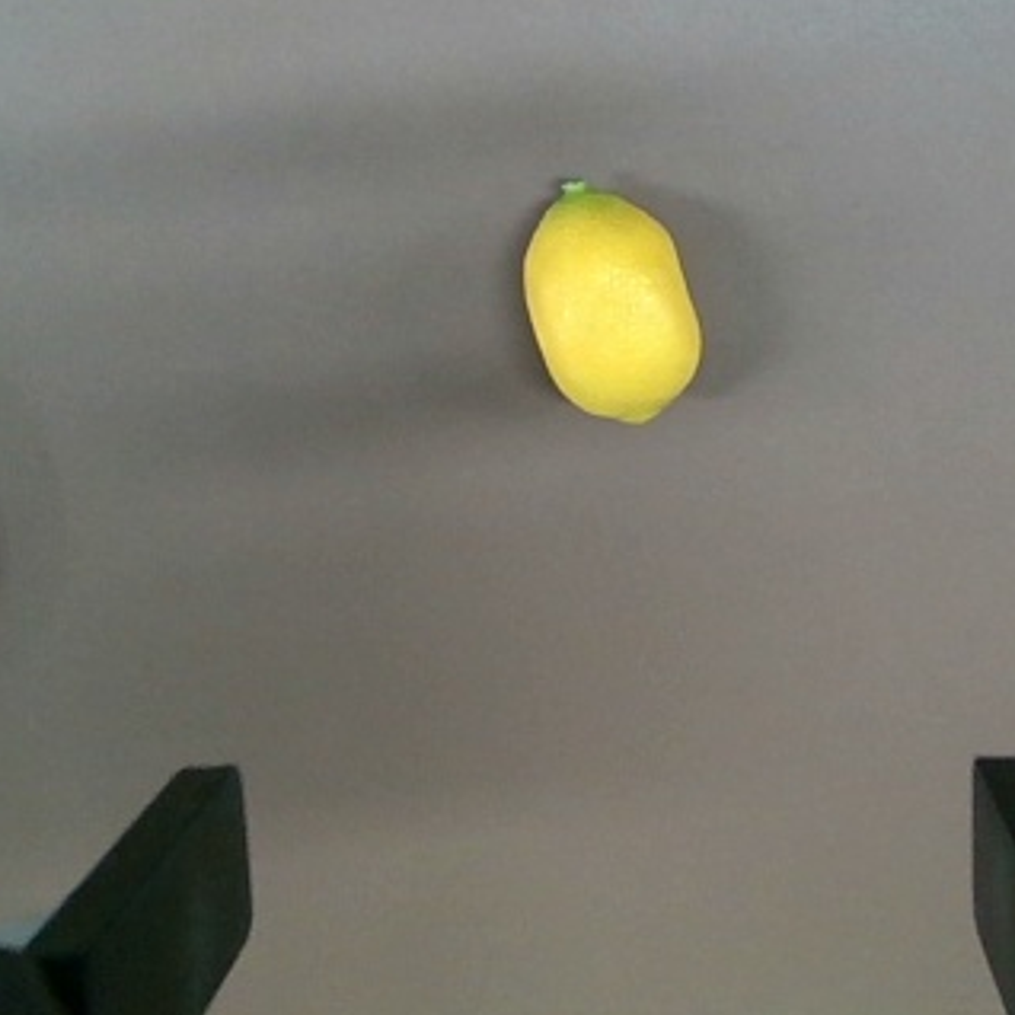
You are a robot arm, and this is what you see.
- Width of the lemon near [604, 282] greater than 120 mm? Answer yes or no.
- No.
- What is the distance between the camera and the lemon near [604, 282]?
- About 43.7 cm.
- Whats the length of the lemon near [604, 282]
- About 9.4 cm.
